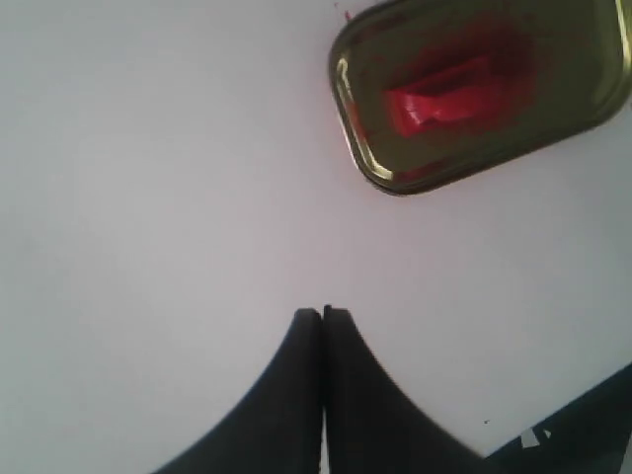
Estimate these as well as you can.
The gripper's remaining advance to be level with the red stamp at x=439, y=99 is 127 mm.
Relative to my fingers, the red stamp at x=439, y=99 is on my right.
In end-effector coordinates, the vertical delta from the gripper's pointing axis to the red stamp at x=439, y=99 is 43 mm up.
